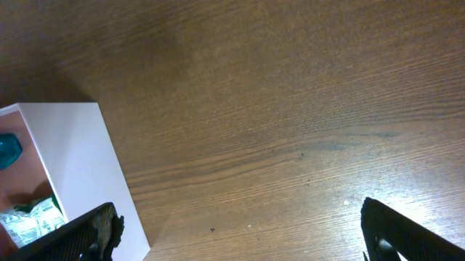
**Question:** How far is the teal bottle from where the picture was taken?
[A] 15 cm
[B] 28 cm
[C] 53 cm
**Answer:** B

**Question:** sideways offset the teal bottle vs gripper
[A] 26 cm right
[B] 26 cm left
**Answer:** B

